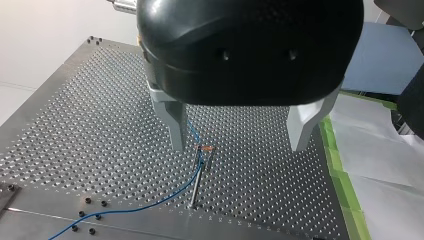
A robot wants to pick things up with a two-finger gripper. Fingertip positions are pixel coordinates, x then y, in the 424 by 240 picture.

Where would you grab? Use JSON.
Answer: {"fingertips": [[188, 187], [202, 191]]}

